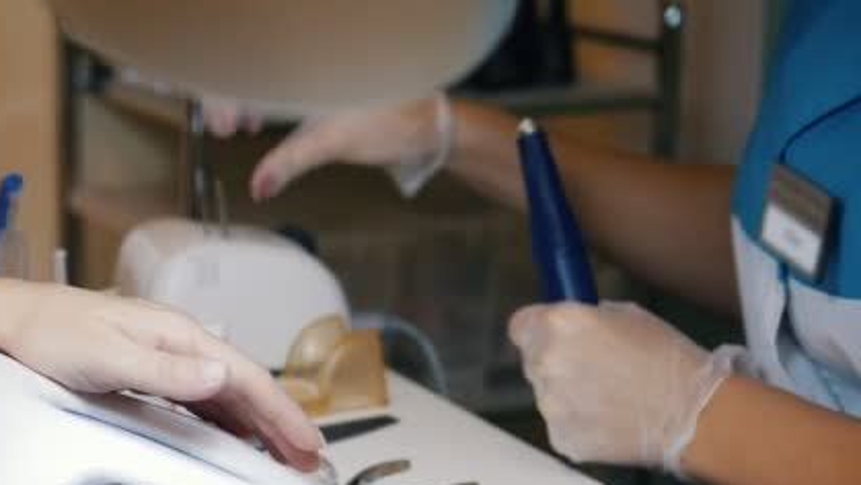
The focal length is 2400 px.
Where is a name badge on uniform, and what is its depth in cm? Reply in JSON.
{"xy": [796, 220], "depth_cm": 134.6}
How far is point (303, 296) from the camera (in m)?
1.454
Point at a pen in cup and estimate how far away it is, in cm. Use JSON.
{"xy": [3, 220], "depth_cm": 144.1}
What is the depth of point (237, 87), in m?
1.111
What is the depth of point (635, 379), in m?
1.374
